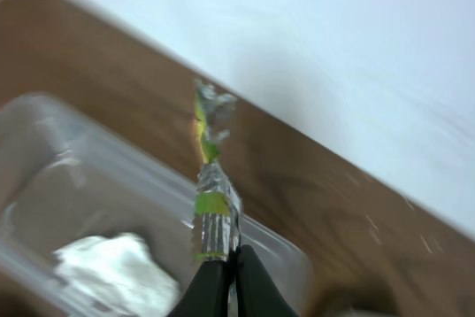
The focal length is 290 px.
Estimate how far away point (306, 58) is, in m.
0.353
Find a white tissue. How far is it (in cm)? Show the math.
Pixel: (109, 268)
Edges: (57, 274), (168, 274)
Span in the image = 168 - 57 = 111 px
Real span: about 10.9 cm
Distance from the camera = focal length * real span / span in the image = 290 * 10.9 / 111 = 28.5 cm
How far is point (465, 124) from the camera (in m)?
0.306
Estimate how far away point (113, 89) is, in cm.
41.7
